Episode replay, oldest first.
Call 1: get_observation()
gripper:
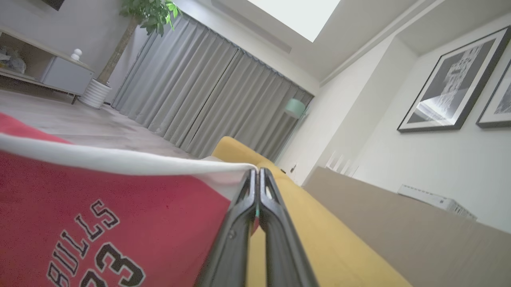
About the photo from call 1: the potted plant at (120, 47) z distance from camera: 2.68 metres
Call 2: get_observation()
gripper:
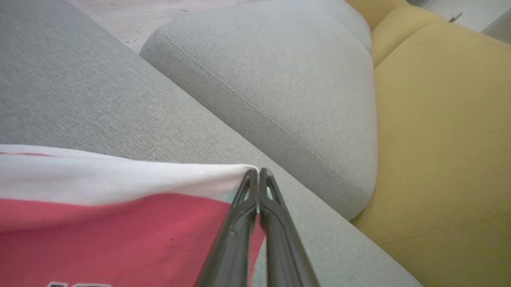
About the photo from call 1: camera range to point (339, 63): 2.79 metres
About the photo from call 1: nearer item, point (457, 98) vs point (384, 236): point (384, 236)
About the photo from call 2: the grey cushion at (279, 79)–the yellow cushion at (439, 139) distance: 0.36 metres
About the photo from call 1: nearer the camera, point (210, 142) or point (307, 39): point (307, 39)
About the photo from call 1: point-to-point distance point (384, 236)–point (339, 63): 2.76 metres
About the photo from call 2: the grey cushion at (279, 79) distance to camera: 0.39 metres
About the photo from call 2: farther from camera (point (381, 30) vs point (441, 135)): point (381, 30)
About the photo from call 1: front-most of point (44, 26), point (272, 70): point (44, 26)
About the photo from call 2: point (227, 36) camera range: 0.40 metres
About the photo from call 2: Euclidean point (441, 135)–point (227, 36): 0.50 metres
